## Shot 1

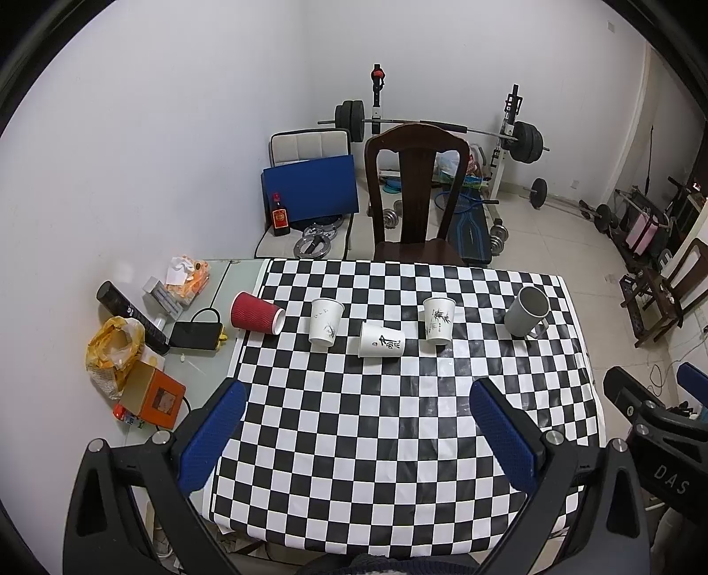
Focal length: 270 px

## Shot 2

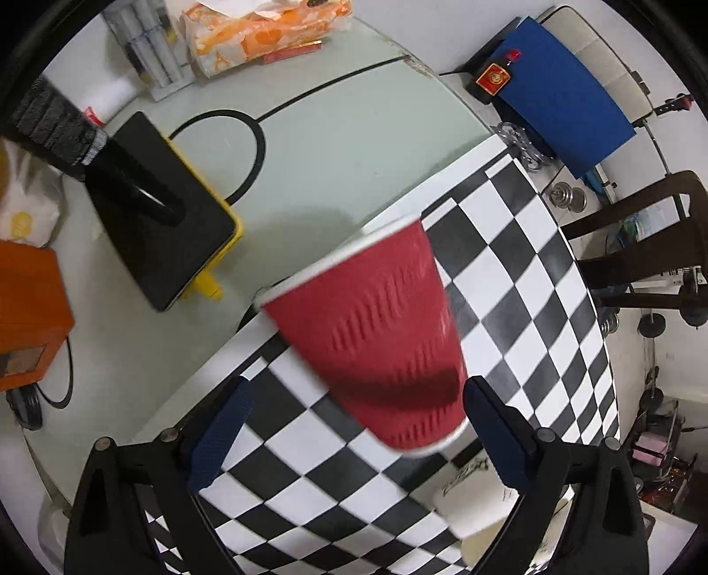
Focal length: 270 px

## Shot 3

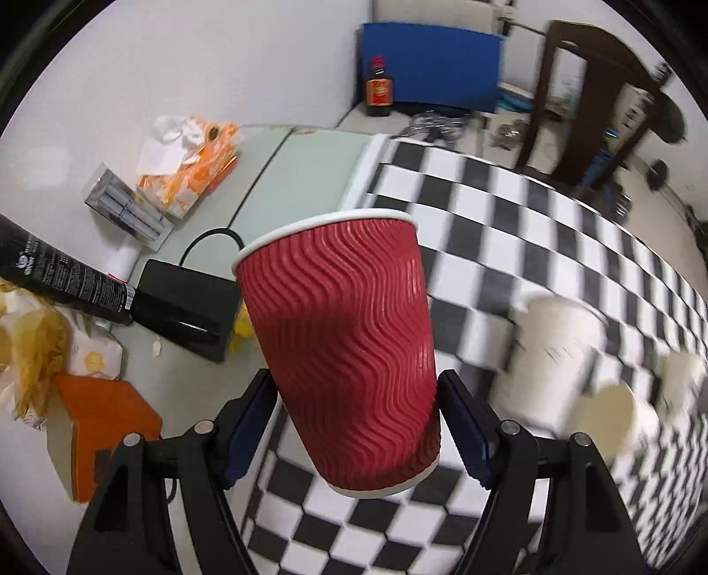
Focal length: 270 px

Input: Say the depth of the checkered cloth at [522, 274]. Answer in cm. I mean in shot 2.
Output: approx. 18.8 centimeters
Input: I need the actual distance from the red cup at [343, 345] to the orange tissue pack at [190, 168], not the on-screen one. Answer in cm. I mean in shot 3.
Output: approx. 29.0 centimeters
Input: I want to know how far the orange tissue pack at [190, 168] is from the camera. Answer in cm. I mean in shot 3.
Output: approx. 23.8 centimeters
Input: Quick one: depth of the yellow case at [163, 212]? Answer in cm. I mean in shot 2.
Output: approx. 12.4 centimeters
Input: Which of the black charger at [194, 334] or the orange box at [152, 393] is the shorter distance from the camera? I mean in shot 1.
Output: the orange box
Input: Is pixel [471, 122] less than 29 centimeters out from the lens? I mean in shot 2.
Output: yes
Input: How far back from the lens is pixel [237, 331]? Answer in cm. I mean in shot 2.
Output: approx. 15.7 centimeters
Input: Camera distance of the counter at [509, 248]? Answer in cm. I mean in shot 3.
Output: approx. 22.2 centimeters
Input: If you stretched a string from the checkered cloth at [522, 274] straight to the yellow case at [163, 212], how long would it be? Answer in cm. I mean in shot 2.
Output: approx. 25.6 centimeters
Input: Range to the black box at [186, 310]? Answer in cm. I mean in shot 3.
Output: approx. 21.7 centimeters
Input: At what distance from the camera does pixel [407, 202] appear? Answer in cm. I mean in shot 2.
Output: approx. 17.3 centimeters
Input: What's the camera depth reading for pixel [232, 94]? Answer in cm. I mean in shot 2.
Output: approx. 15.5 centimeters
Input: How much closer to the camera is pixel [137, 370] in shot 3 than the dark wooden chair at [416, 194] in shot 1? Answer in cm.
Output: 78.3 centimeters
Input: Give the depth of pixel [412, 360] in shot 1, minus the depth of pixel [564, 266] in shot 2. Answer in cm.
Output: 33.6 centimeters
